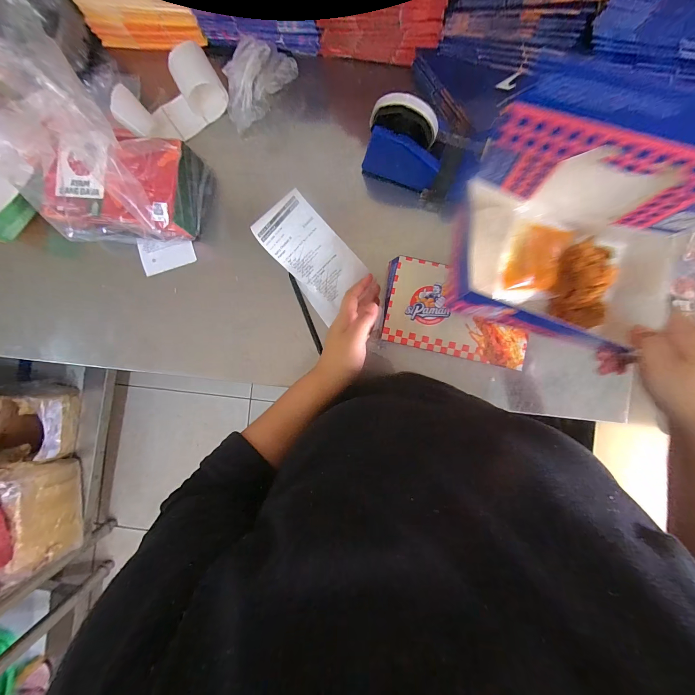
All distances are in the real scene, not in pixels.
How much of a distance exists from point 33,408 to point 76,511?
44.4cm

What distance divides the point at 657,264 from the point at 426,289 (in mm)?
208

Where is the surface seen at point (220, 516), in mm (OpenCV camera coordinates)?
(-106, 141, 258)

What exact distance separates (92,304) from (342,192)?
1.622 ft

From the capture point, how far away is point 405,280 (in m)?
0.388

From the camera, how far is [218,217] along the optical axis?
461mm

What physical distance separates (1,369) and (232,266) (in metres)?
1.255

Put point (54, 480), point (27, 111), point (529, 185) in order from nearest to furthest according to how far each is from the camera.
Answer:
point (529, 185) → point (27, 111) → point (54, 480)

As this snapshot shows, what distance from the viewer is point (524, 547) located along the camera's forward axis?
0.220m

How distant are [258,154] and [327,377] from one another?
364 mm

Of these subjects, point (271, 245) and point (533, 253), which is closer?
point (533, 253)

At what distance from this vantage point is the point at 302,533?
0.884 feet

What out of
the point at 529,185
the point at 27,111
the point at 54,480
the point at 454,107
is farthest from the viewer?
the point at 54,480

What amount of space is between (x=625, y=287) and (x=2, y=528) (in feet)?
5.400

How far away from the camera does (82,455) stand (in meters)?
1.162

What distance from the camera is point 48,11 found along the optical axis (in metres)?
0.449

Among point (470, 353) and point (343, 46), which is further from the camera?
point (343, 46)

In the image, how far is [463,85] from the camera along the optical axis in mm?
433

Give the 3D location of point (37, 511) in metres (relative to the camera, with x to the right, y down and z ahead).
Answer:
(-1.056, 0.558, 1.055)

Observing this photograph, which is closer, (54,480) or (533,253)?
(533,253)

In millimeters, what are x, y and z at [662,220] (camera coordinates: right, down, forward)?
(253, -102, 248)

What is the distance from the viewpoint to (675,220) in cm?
24.3

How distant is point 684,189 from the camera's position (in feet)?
0.673
